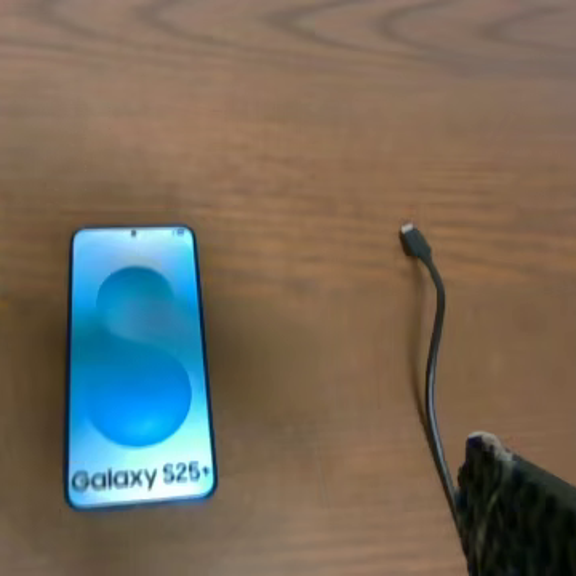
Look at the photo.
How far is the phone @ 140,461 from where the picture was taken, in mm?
262 millimetres from the camera.
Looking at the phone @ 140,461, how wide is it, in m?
That'd be about 0.074 metres.
